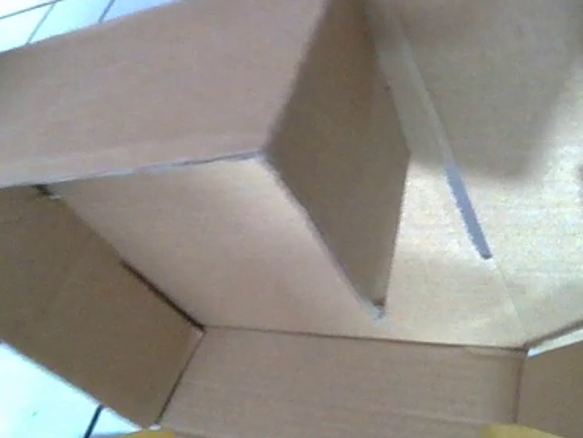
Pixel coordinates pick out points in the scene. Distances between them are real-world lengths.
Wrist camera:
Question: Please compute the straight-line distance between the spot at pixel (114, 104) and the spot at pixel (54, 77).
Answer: The spot at pixel (114, 104) and the spot at pixel (54, 77) are 2.8cm apart.

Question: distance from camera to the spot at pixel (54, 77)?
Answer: The camera is separated from the spot at pixel (54, 77) by 13.4cm.

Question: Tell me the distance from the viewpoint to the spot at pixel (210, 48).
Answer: In this image, the depth of the spot at pixel (210, 48) is roughly 11.2cm.

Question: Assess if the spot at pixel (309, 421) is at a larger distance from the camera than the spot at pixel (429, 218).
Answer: Yes.

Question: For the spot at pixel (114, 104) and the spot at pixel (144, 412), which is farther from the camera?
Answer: When the spot at pixel (114, 104) and the spot at pixel (144, 412) are compared by camera distance, the farther is the spot at pixel (144, 412).

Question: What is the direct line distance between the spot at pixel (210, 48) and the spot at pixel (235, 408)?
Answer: Measured in 3D, the distance from the spot at pixel (210, 48) to the spot at pixel (235, 408) is 17.5cm.

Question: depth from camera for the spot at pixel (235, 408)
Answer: From the lens, the spot at pixel (235, 408) is about 25.1cm away.

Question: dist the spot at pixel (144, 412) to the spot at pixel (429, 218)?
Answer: The segment joining the spot at pixel (144, 412) and the spot at pixel (429, 218) has a length of 15.5cm.

